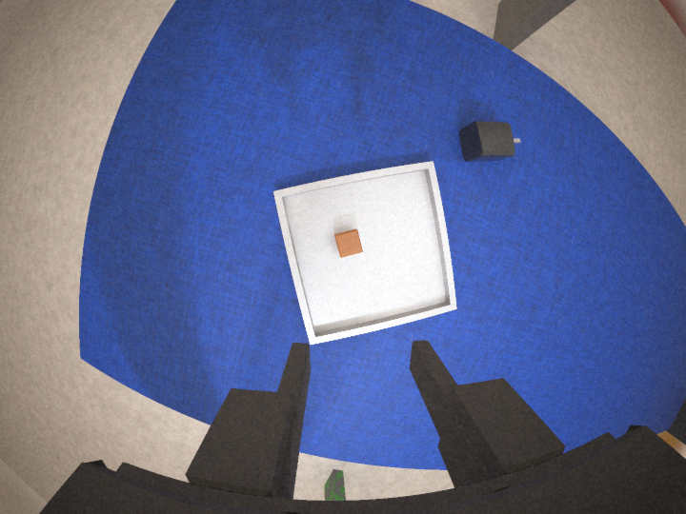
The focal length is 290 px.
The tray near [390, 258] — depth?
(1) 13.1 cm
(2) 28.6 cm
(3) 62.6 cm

2

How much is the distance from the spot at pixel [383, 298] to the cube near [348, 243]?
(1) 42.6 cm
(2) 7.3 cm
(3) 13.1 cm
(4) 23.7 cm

2

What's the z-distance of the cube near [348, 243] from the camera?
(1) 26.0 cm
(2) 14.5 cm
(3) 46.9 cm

1

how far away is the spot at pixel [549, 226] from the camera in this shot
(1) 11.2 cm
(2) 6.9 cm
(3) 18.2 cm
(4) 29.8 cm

4

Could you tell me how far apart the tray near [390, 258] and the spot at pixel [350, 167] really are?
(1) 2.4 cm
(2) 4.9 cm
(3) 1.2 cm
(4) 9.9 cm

4

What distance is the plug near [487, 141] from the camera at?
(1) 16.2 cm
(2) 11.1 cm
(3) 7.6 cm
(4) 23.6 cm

4

